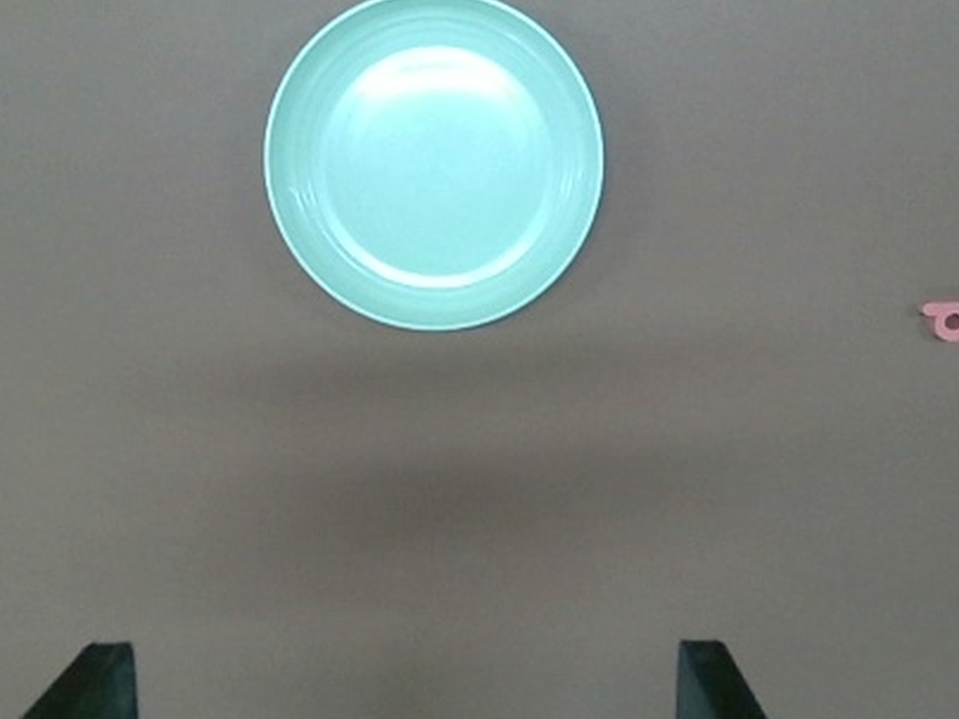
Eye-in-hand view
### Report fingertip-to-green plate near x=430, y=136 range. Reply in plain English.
The gap from the gripper tips to the green plate is around 0.422 m.

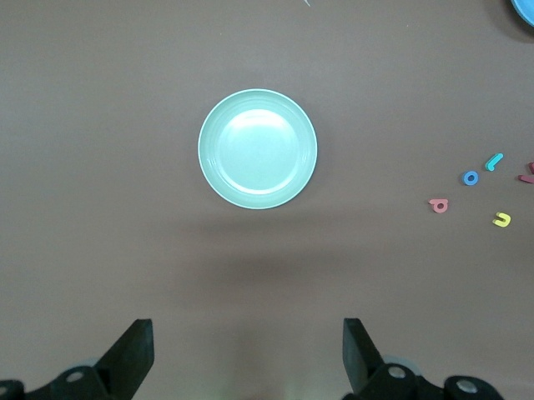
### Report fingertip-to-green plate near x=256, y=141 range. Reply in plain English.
The gap from the gripper tips to the green plate is around 0.422 m.

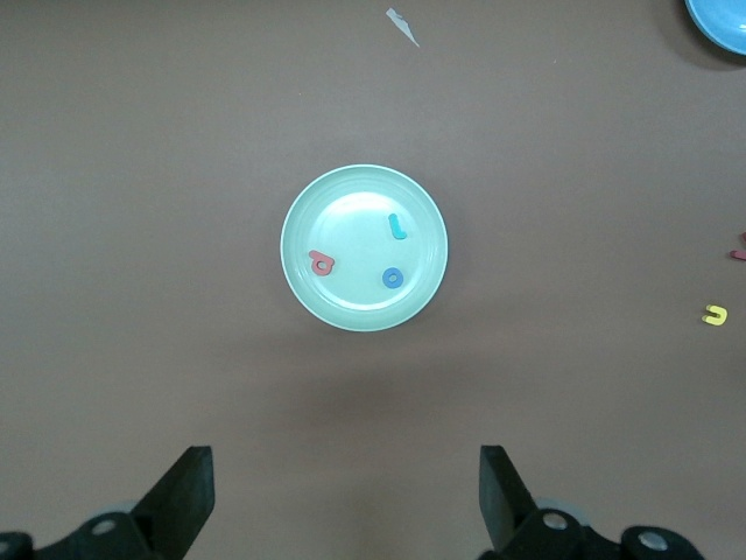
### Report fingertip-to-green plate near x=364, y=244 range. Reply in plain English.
The gap from the gripper tips to the green plate is around 0.403 m.

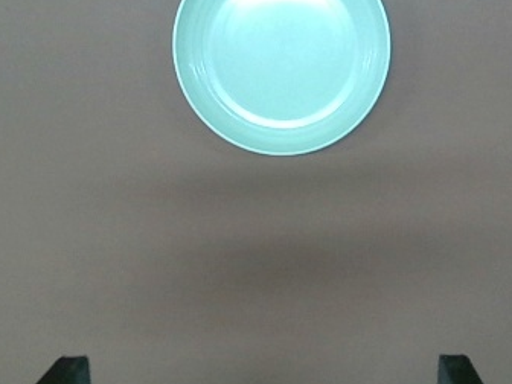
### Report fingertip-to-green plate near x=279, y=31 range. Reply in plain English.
The gap from the gripper tips to the green plate near x=279, y=31 is around 0.422 m.

